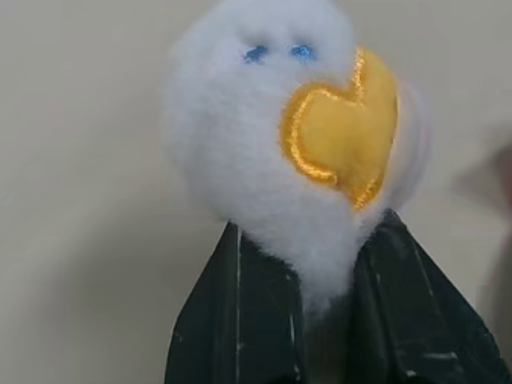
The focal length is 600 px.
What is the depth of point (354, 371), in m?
0.072
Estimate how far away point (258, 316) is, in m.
0.065
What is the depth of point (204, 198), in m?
0.079
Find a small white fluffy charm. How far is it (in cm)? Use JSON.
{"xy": [287, 128], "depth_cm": 7.6}
